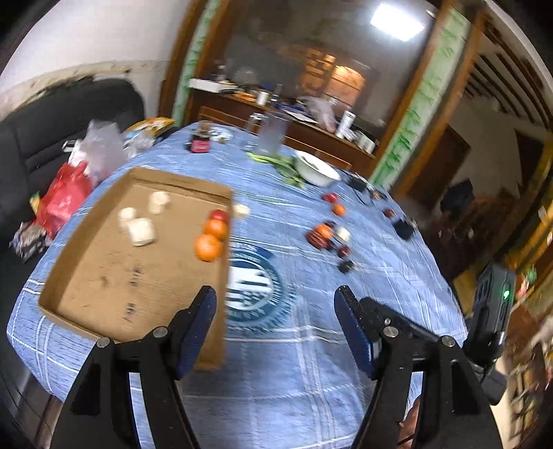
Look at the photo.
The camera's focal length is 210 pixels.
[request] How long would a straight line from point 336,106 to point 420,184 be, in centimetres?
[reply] 396.6 cm.
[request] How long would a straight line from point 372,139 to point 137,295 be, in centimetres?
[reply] 130.0 cm.
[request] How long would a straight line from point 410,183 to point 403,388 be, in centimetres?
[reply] 135.8 cm.
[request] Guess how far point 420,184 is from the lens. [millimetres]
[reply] 3845 mm.
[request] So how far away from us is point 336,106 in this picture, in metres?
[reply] 1.098 m.
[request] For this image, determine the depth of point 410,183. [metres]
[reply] 1.091 m.
